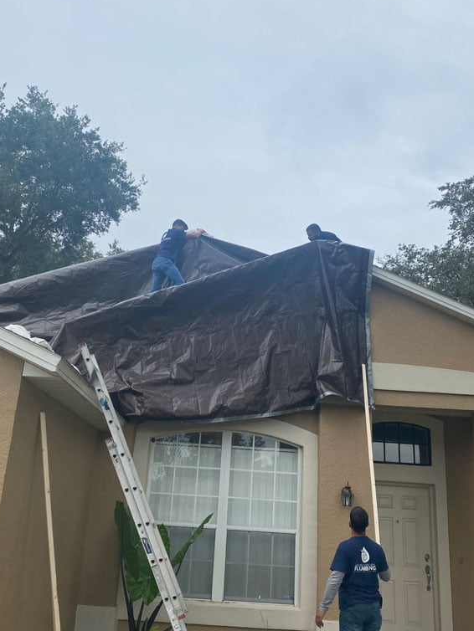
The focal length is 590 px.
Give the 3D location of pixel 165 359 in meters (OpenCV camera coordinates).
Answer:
(-0.84, 0.52, 6.97)

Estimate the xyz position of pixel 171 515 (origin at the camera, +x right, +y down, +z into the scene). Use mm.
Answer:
(-789, 2393, 7127)

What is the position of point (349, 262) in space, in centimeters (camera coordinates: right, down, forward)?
(141, -67, 743)

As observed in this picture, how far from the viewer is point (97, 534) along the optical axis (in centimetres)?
694

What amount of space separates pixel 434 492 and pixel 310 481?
227cm

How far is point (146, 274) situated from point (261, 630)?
15.2 ft

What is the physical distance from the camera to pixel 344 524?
675 cm

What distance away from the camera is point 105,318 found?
22.6 ft

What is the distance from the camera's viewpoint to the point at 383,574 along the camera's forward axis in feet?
16.5

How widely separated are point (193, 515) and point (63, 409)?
218cm

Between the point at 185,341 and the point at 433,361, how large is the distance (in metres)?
3.06

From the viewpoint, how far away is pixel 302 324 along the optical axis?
7267mm

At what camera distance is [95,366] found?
212 inches

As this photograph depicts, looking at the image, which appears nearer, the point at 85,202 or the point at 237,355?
the point at 237,355

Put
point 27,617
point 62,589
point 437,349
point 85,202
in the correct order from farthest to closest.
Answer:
point 85,202, point 437,349, point 62,589, point 27,617

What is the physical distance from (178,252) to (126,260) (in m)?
0.73

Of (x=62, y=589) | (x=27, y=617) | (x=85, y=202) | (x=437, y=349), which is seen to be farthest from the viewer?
(x=85, y=202)

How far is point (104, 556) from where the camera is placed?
6894mm

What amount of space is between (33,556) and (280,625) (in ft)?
9.60

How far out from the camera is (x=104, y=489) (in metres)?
7.11

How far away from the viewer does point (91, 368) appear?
543 centimetres

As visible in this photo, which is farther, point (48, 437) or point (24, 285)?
point (24, 285)
